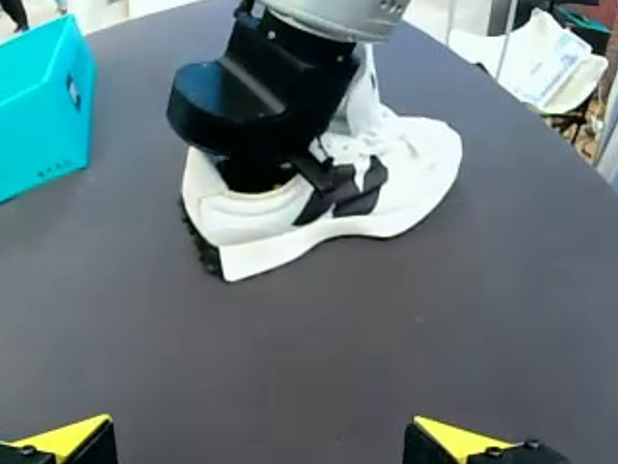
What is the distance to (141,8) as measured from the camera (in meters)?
3.461

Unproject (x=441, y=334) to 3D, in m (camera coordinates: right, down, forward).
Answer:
(0.112, 0.083, 0.321)

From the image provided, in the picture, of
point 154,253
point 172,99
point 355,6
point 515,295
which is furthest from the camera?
point 154,253

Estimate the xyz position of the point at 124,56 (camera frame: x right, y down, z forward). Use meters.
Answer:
(-0.367, -0.371, 0.723)

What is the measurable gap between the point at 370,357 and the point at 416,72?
48.8 centimetres

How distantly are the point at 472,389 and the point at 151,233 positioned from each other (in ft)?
1.110

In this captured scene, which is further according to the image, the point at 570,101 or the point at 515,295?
the point at 570,101

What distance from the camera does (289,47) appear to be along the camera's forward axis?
22.5 centimetres

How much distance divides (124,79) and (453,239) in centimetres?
60.6

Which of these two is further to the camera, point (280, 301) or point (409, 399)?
point (280, 301)

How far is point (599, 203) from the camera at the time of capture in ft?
1.394

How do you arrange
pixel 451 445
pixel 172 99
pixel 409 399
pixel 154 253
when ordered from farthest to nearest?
1. pixel 154 253
2. pixel 409 399
3. pixel 172 99
4. pixel 451 445

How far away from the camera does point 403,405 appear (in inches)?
11.14

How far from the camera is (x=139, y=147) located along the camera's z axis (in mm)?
502

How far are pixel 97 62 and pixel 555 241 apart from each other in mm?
862

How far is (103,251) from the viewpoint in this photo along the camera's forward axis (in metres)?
0.387

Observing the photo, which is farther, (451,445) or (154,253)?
(154,253)

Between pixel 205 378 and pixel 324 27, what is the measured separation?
26.2 cm

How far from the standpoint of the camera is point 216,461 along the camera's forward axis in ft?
0.835

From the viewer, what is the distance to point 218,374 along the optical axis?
30.0 centimetres

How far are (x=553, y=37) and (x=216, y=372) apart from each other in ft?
5.534

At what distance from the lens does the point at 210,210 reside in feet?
1.030

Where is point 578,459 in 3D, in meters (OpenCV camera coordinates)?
(0.227, 0.174, 0.239)
